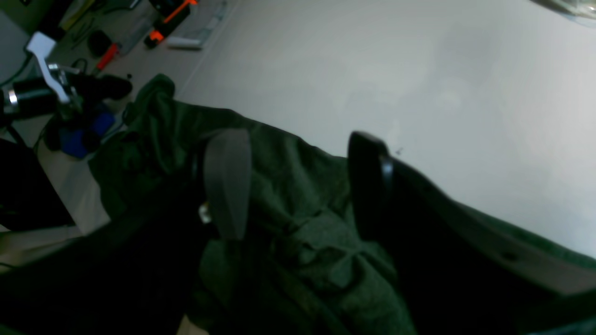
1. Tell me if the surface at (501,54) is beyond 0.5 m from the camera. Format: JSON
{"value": false}
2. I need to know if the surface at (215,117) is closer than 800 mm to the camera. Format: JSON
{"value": true}
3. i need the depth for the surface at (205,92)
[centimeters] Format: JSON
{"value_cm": 39}
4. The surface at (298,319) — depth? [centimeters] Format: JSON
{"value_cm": 18}
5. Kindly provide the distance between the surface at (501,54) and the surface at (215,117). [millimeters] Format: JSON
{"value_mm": 311}
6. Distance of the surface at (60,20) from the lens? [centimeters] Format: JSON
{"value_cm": 101}
